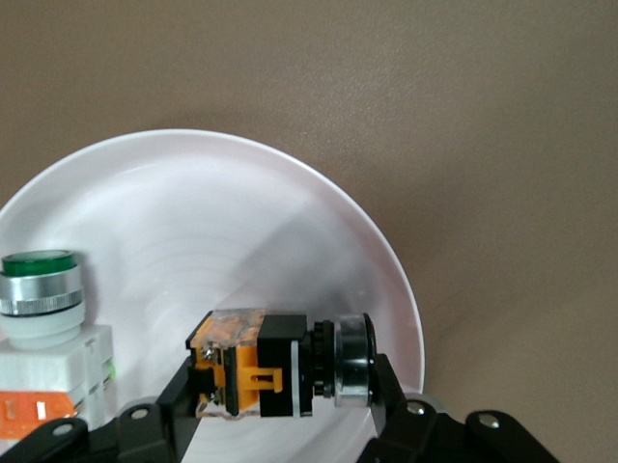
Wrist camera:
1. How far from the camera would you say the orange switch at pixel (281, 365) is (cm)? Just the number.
13.2
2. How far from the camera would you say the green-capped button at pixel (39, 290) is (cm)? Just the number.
14.0
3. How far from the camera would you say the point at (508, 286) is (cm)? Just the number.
16.2
